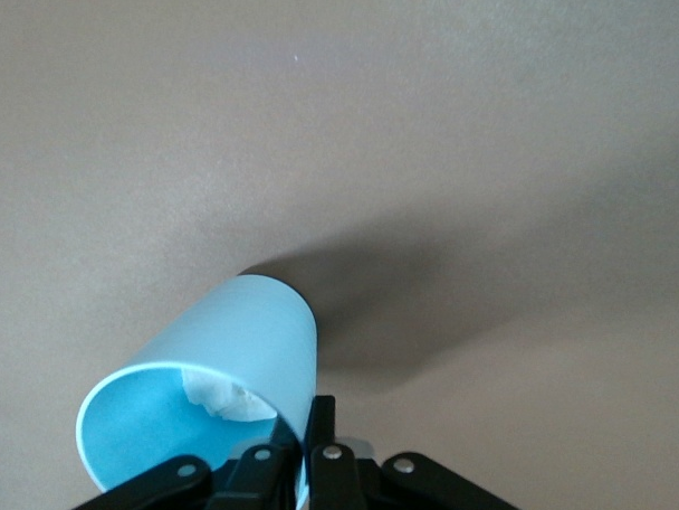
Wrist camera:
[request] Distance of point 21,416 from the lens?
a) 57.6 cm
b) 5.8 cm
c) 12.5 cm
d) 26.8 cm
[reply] d) 26.8 cm
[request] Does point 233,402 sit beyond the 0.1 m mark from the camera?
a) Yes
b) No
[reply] a) Yes
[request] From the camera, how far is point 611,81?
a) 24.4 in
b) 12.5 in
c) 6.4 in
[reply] c) 6.4 in
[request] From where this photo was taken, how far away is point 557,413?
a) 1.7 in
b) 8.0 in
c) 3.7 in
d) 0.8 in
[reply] b) 8.0 in
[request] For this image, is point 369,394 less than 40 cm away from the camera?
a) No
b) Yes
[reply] b) Yes
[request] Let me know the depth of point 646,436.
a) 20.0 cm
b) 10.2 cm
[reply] a) 20.0 cm
